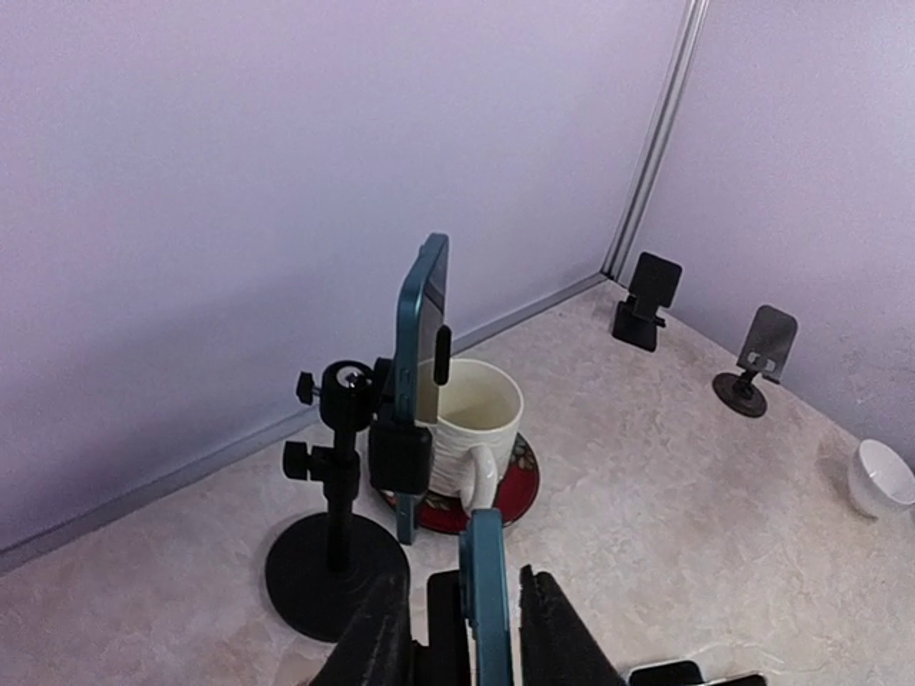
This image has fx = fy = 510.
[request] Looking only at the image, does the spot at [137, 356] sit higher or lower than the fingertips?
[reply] Higher
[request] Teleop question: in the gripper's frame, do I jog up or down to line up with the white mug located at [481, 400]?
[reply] Down
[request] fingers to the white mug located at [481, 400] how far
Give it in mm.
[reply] Roughly 365 mm
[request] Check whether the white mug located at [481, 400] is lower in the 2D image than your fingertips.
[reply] No
